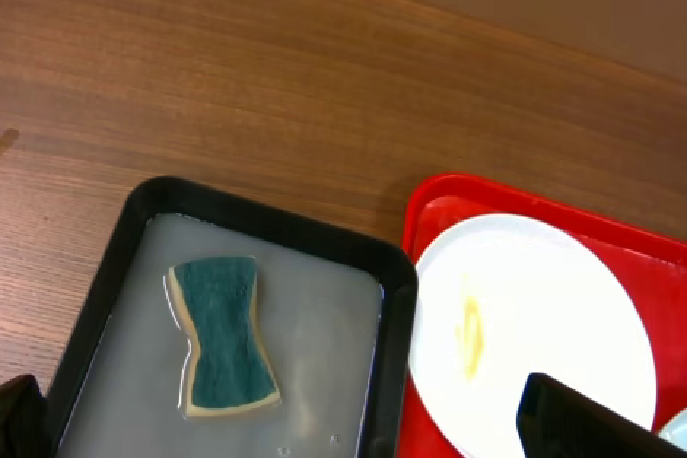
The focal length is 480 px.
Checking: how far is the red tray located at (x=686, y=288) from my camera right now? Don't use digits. thirty-eight centimetres
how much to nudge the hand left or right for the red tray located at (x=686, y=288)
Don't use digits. right: thirty-three centimetres
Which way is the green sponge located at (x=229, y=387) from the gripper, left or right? left
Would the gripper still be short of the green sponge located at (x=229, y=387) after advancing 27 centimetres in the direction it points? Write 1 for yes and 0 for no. 0
